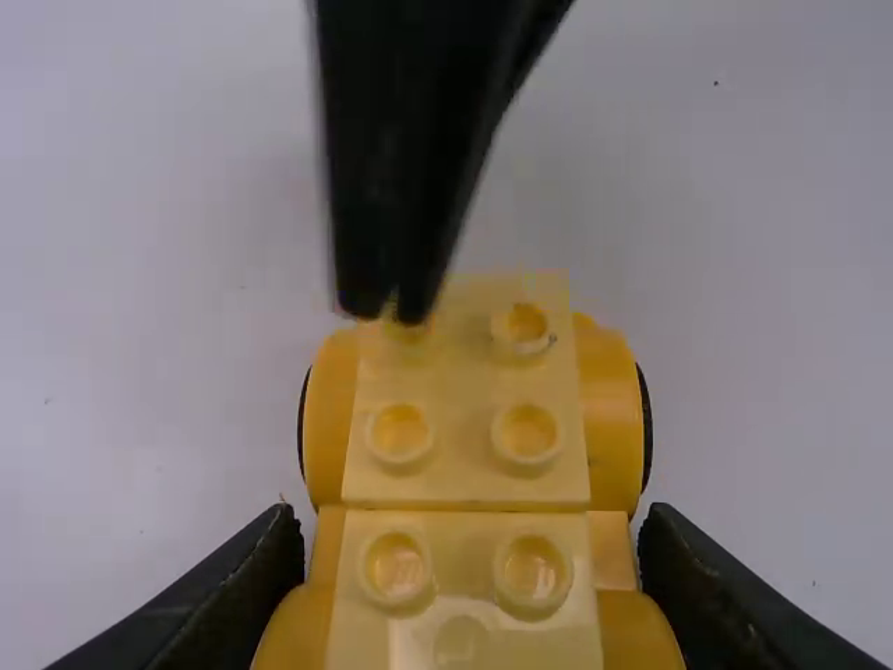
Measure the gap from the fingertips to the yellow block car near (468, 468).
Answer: 0.034 metres
